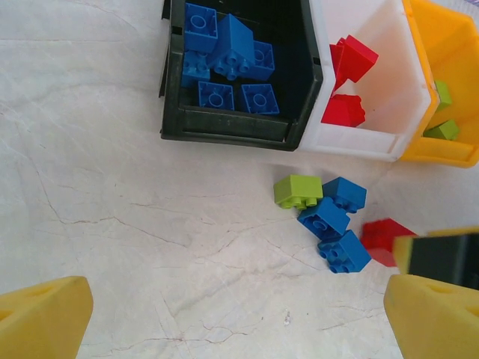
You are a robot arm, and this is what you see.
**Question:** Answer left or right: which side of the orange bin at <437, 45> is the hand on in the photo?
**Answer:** left

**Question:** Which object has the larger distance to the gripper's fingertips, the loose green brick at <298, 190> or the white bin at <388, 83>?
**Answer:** white bin

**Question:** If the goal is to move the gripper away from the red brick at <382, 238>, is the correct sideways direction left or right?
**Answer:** left

